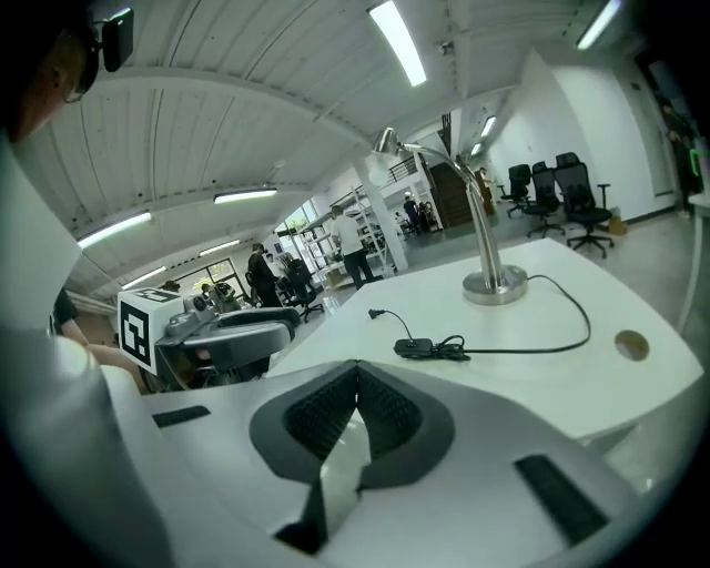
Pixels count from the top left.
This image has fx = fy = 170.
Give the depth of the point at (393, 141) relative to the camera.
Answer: Its depth is about 11.8 in.
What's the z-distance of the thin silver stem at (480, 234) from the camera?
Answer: Estimated at 11.9 in.
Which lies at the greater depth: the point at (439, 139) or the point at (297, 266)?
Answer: The point at (439, 139) sits farther back.
